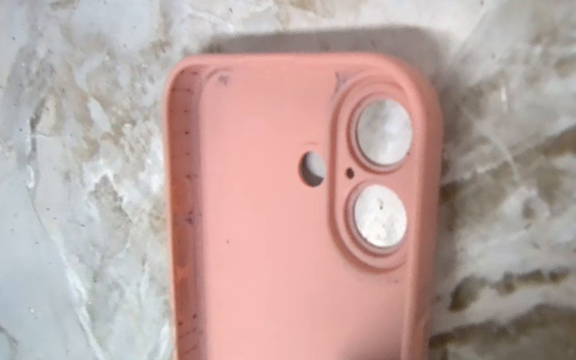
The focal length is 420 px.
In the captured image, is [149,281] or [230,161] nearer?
[230,161]

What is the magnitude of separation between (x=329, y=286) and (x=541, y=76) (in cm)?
6.4

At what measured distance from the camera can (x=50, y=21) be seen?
0.165 metres

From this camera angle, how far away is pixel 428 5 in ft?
0.264

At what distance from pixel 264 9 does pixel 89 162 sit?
0.088 metres

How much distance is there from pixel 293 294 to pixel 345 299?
0.052 ft

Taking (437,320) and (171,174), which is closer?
(437,320)

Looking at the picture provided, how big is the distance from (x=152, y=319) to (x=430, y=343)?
3.87 inches

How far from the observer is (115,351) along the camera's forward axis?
17.0 centimetres

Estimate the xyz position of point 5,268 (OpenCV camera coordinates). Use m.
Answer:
(-0.119, 0.037, 0.216)

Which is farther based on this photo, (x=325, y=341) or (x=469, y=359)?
(x=325, y=341)

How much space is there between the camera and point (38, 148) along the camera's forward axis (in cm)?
18.3

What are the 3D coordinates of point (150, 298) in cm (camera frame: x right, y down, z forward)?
(-4.3, 3.7, 15.1)

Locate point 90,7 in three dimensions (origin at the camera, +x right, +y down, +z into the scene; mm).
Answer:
(-59, -50, 150)

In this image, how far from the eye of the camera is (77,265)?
0.177 meters

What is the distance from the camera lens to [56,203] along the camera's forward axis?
18.0cm

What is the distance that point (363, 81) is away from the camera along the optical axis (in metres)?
0.089

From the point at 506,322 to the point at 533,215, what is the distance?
0.070 feet

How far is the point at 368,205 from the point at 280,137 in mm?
27

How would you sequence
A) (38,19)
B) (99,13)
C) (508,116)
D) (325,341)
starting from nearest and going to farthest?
(508,116), (325,341), (99,13), (38,19)

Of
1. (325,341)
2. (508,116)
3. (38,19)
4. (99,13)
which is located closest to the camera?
(508,116)

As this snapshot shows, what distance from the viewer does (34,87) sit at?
0.584 ft

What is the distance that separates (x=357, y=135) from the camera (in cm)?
9.4
